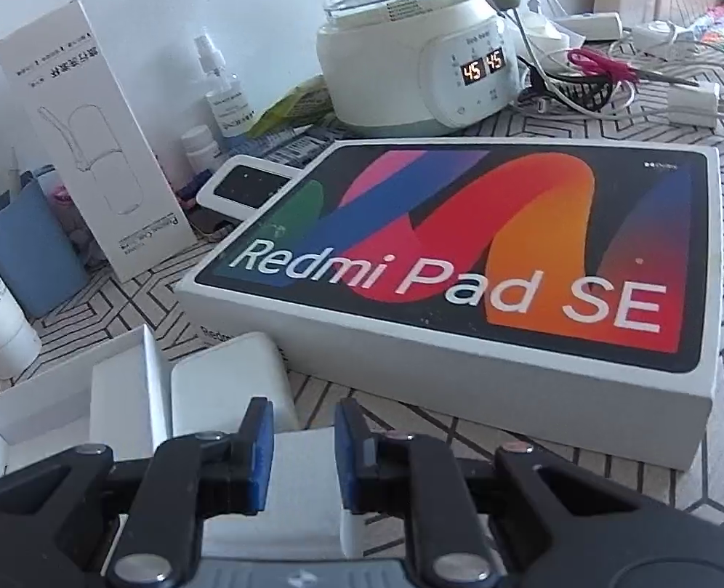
Is the point at <552, 251> at less than 6 inches from the camera?
=> no
Depth difference? the point at <199, 65> vs. the point at <262, 283>. (in inches)
=> 8 inches.
the camera and the point at <536, 411> more than 20 inches apart?
=> no
Could you estimate how far the point at <429, 349> is from the camera? (in inches)
=> The point at <429, 349> sits about 8 inches away.
Tell me how far into the scene the point at <310, 352> sits, measured from the camera. (in inches)
=> Somewhere near 10 inches.
Can you estimate how far the point at <505, 351> is from the point at <536, 411>? (in inches)
=> About 1 inch.
